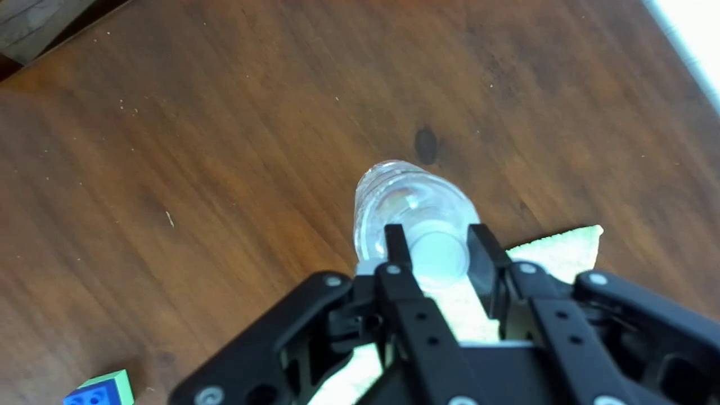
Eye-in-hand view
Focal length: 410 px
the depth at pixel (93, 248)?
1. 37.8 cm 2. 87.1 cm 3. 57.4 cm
1.
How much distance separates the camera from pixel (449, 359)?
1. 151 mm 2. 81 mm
2.
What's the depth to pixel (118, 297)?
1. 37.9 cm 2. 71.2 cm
1.
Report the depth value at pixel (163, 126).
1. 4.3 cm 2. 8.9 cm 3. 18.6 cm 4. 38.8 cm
4.
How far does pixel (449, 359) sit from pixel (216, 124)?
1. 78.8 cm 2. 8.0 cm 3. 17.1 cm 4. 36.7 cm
4.
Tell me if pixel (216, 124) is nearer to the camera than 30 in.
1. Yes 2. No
1.
